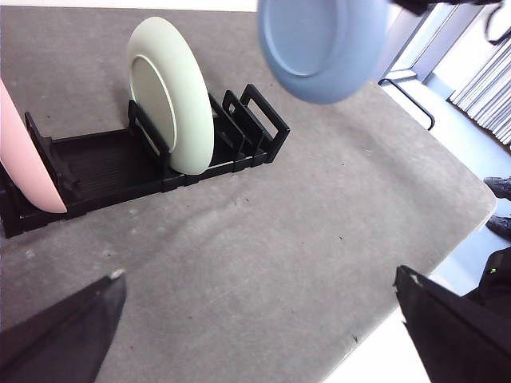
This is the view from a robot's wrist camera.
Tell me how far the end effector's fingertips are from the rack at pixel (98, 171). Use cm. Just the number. 43.3
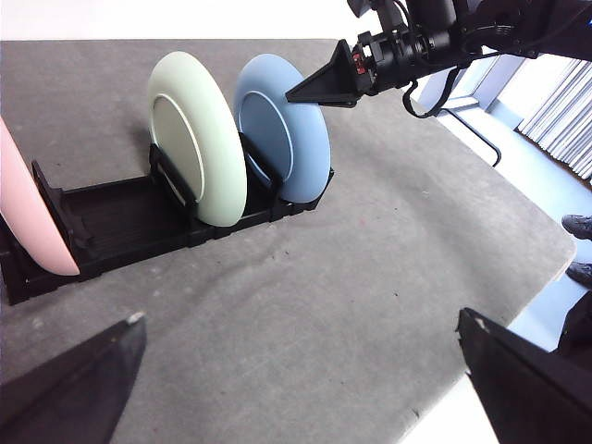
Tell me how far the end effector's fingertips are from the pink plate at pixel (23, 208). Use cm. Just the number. 27.9
